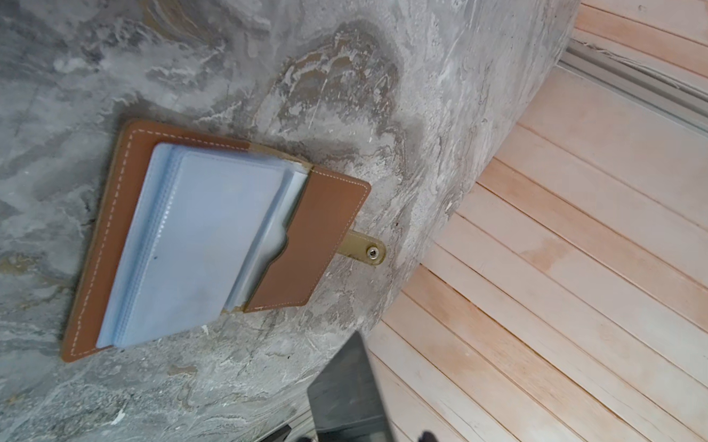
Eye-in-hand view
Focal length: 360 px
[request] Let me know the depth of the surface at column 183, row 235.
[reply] roughly 15.7 cm
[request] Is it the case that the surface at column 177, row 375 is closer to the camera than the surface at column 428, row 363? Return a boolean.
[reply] true
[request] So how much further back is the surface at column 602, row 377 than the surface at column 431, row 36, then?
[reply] roughly 33.7 cm
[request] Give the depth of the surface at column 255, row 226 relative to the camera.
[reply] roughly 19.0 cm
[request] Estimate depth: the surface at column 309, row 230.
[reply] roughly 23.3 cm
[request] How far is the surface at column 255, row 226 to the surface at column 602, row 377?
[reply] roughly 67.5 cm
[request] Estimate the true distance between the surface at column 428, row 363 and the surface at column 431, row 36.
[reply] roughly 59.6 cm
